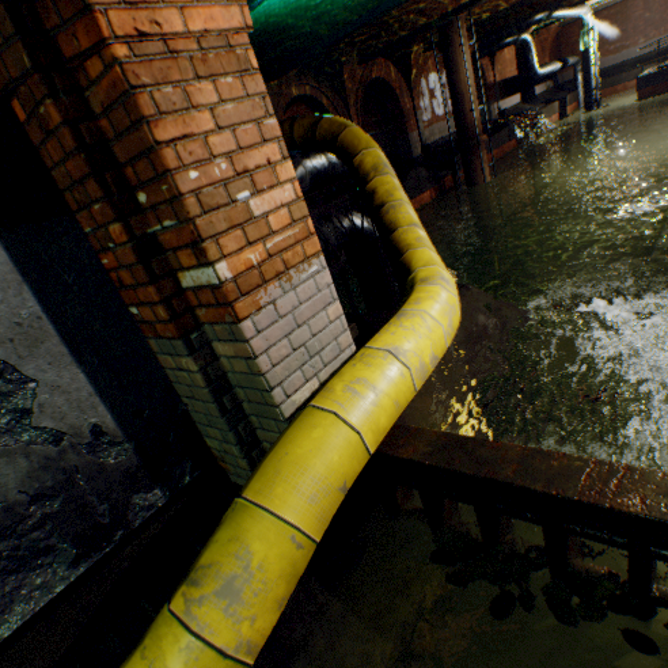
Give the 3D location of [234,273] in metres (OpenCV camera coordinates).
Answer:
(-0.44, -0.26, 1.96)

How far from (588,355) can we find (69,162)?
3.70 metres

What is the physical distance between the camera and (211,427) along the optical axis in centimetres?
239

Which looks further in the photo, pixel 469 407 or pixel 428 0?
pixel 428 0

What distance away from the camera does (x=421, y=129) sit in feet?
72.2

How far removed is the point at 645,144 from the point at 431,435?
32808 mm

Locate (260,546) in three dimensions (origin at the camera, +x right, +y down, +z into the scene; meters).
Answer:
(-0.29, 0.83, 1.63)

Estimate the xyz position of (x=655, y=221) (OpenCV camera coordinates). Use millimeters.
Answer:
(14155, -4856, 19416)

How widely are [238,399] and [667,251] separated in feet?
62.2

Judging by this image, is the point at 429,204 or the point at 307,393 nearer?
the point at 307,393

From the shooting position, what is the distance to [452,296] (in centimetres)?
304

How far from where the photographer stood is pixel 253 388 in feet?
7.23

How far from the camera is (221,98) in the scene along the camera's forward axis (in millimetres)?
1924

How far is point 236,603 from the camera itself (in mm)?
1529

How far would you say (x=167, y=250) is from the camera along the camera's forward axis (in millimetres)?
2040

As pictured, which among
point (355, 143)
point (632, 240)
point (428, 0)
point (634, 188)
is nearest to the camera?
point (355, 143)

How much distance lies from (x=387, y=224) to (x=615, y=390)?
2.49 metres

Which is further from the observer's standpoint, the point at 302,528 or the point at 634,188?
the point at 634,188

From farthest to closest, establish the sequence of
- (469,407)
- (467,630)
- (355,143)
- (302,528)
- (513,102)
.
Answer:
(513,102)
(355,143)
(469,407)
(467,630)
(302,528)

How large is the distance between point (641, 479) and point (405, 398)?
1.05 m

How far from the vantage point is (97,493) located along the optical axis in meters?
2.18

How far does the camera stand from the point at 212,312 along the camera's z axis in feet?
6.80

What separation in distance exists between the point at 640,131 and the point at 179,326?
109ft
